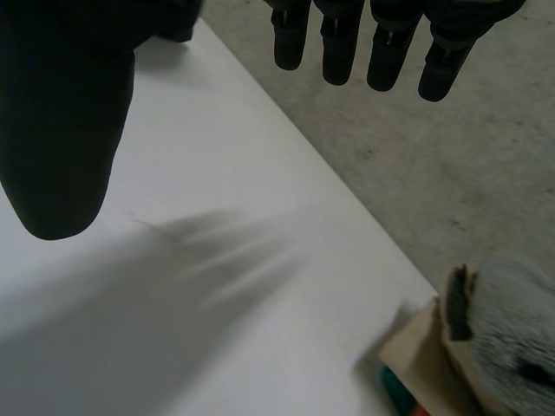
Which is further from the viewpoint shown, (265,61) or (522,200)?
(265,61)

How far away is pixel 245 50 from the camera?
75.5 centimetres

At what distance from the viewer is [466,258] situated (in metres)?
0.609

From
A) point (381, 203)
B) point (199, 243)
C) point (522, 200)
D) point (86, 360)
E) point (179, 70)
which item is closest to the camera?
point (86, 360)

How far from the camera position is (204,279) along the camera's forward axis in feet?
0.776

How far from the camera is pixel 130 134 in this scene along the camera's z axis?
289 mm

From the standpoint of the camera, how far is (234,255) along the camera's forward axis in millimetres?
277

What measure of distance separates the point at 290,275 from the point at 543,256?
493 mm

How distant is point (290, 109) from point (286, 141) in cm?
16.3

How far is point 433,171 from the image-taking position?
61.7 centimetres

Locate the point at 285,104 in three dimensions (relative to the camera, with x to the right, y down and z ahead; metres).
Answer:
(0.024, -0.215, 0.728)

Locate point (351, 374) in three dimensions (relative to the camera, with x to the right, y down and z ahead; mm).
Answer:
(63, 139, 279)

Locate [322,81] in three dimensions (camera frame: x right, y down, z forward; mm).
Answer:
(96, -250, 687)

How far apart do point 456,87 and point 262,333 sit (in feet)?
1.817

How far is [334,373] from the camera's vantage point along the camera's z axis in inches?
10.42

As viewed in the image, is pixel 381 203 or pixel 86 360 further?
pixel 381 203

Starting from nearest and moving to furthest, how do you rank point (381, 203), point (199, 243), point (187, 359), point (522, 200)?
point (187, 359) < point (199, 243) < point (522, 200) < point (381, 203)

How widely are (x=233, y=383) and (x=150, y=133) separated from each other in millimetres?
222

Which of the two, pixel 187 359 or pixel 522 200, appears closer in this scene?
pixel 187 359

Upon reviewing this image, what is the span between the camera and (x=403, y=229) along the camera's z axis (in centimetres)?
65.3

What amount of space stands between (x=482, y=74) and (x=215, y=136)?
468 millimetres

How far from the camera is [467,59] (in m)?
0.570

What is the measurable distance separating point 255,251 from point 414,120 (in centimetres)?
46.2
